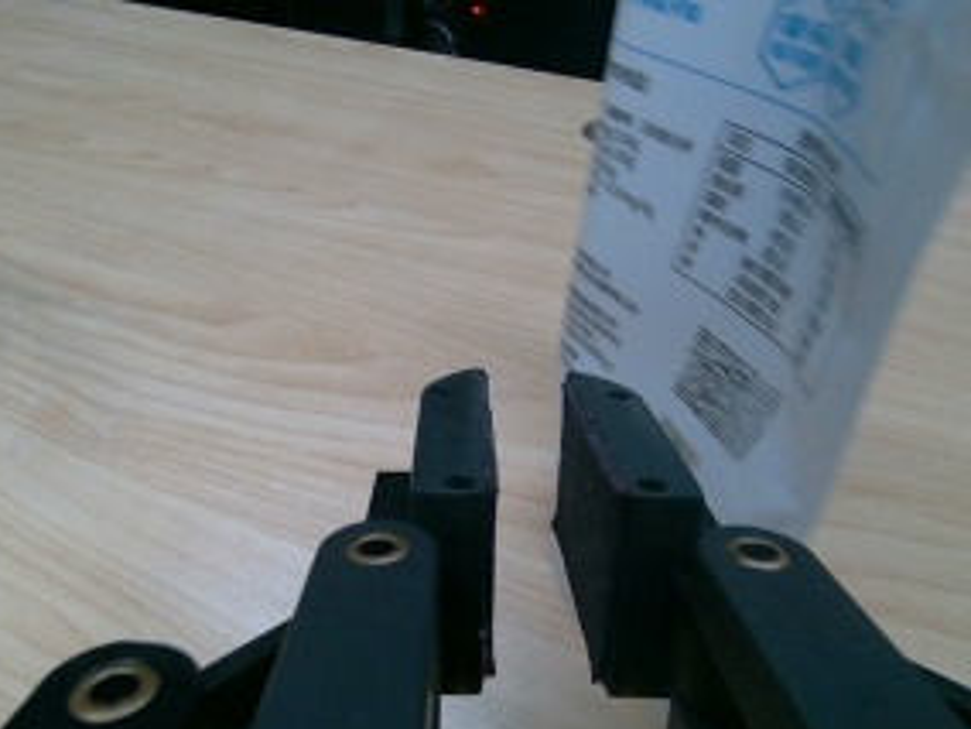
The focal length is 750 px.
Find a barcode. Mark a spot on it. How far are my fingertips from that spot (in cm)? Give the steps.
Where the fingertips would meet: at (522, 453), depth: about 11.2 cm
Barcode: at (723, 388), depth: about 12.9 cm
Ahead = object depth - fingertip depth = 12.9 - 11.2 = 1.7 cm
Right of the fingertips: about 3.6 cm
Down from the fingertips: about -1.0 cm
Distance = sqrt(ahead^2 + right^2 + down^2) = sqrt(1.7^2 + 3.6^2 + (-1.0)^2) = 4.1 cm
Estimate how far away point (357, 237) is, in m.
0.322
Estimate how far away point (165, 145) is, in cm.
39.2
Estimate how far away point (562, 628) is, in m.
0.179
